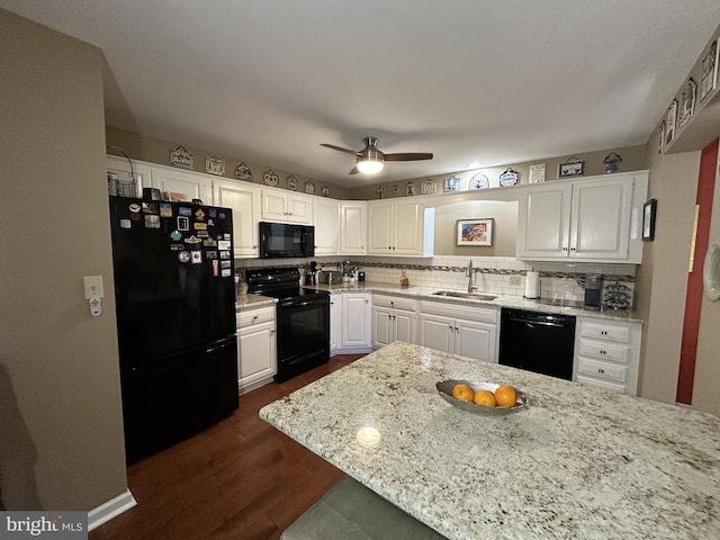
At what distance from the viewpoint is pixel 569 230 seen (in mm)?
2857

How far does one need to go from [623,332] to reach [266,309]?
317 centimetres

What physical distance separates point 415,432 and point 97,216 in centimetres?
178

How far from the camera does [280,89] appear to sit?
184cm

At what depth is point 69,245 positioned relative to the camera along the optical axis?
1402mm

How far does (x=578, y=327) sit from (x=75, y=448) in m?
3.52

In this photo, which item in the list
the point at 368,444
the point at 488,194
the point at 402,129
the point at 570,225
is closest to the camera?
the point at 368,444

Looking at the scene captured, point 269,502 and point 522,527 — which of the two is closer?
point 522,527

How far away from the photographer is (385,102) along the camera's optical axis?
1.99m

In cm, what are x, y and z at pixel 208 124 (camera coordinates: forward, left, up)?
(238, 123, 118)

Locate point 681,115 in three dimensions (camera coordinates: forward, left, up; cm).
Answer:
(168, -185, 89)

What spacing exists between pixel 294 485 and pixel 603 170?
3.81 m

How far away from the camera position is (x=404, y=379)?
4.32 ft

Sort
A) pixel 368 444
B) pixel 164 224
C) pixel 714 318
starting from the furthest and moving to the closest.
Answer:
pixel 164 224, pixel 714 318, pixel 368 444

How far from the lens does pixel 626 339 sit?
2.39m

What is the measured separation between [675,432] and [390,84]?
6.65ft

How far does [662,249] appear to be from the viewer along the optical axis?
6.93 ft

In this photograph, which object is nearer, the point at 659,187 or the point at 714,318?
the point at 714,318

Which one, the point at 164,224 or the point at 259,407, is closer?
the point at 164,224

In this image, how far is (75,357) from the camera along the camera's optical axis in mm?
1446

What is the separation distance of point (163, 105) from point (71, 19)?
0.78 meters

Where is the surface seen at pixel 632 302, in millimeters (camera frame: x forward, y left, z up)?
(2775, -2586, -304)

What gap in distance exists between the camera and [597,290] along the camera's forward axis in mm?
2766
